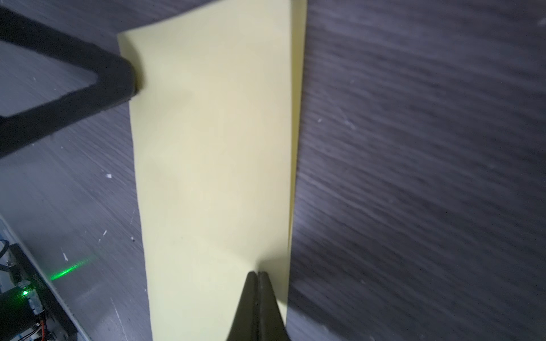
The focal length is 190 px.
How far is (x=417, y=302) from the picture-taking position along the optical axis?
6.5cm

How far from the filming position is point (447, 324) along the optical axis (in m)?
0.06

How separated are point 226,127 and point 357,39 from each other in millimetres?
53

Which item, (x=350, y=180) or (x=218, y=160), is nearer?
(x=350, y=180)

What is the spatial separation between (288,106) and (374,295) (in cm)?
7.3

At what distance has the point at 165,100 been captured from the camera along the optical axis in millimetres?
91

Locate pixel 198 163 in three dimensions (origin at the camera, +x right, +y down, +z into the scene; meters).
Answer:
(-0.031, -0.004, 0.092)

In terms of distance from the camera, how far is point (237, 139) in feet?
0.26

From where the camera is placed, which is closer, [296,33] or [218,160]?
[296,33]

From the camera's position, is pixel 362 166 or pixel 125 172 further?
pixel 125 172

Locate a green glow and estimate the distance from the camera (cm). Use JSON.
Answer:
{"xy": [70, 268], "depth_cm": 22.7}

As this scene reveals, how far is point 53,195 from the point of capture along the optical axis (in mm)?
198

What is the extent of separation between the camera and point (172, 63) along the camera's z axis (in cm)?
8.5

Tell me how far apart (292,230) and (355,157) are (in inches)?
1.48

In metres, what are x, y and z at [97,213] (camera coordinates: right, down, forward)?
(-0.136, 0.032, 0.159)

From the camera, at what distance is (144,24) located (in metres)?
0.09

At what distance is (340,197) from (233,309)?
0.09m

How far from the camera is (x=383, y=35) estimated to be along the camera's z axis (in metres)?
0.05
